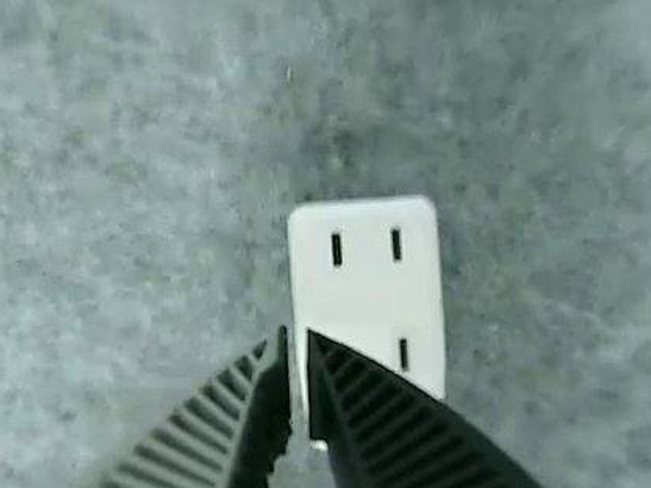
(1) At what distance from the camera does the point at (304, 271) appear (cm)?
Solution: 13.9cm
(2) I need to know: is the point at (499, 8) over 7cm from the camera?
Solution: yes
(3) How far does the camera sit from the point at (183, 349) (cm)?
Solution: 16.0cm
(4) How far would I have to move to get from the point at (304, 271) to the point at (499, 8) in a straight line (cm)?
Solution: 7.3cm
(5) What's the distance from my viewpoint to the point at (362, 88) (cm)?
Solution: 15.5cm
